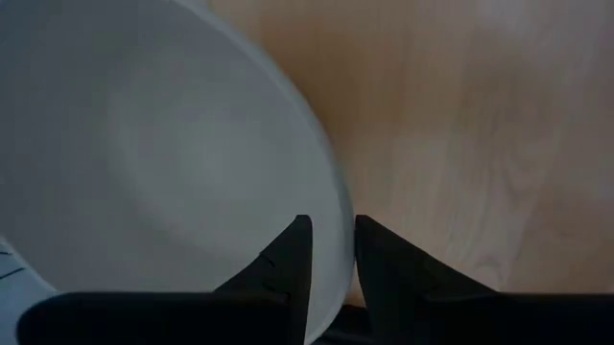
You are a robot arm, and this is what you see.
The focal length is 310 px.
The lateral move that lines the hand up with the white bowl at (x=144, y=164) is 10 cm left.
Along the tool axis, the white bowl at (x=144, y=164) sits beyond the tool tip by 7 cm.
